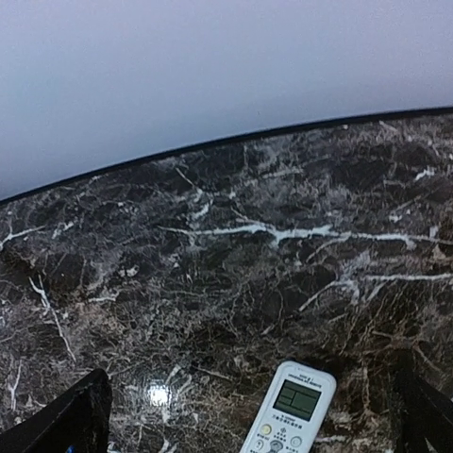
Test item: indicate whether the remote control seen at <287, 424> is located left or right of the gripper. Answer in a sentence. To bring the tool in line with the remote control seen at <287, 424>, nudge it right.
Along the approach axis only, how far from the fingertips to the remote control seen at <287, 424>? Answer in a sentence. Along the tool axis, the remote control seen at <287, 424> sits beyond the tool tip by 6.6 centimetres.
